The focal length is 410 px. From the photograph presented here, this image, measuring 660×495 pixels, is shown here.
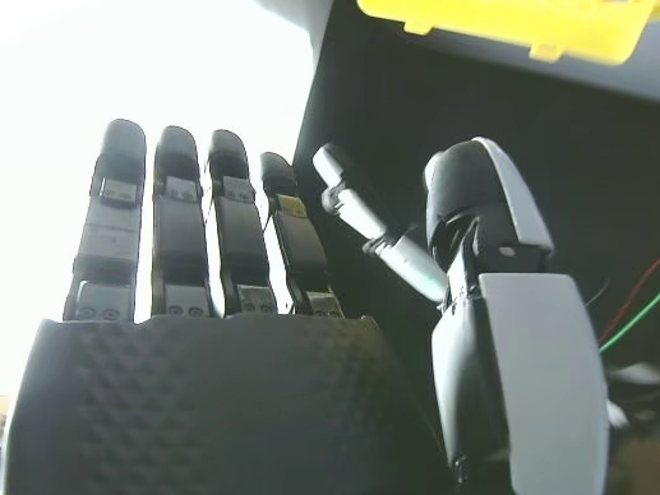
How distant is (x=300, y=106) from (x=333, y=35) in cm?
12.1

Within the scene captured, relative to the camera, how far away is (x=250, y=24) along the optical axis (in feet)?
1.554

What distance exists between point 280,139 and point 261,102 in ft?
0.189

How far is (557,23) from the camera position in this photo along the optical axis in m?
0.374

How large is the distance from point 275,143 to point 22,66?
10.98 inches

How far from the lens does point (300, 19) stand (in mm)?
528

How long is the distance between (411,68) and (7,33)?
23.25 inches

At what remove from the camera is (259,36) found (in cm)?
48.6

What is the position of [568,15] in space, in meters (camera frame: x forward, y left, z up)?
(0.367, -0.213, 0.207)

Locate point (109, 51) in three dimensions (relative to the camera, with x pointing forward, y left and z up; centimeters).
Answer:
(37.3, 20.1, 17.8)

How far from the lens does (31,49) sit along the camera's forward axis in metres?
0.329

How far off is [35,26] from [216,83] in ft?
0.570

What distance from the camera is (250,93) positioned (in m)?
0.493

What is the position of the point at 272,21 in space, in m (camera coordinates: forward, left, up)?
(0.494, 0.068, 0.268)

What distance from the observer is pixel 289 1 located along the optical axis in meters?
0.509

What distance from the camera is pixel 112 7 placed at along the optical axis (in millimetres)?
366

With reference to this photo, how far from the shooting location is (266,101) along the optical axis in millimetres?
512
